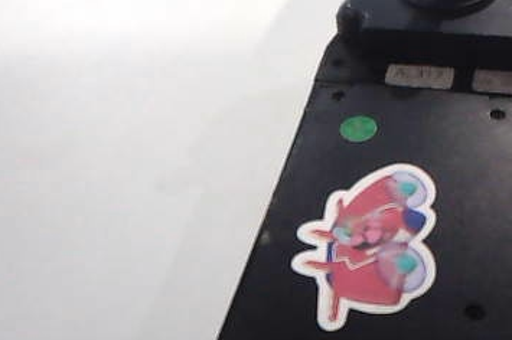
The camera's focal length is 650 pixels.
For a two-finger grasp, how wide is the glossy paper sticker located at column 369, row 262?
[A] 6.7 cm
[B] 1.8 cm
[C] 3.5 cm
Answer:
C
Estimate depth: the glossy paper sticker located at column 369, row 262.
[A] 4.6 cm
[B] 15.4 cm
[C] 8.4 cm
[D] 2.5 cm
Answer:
B
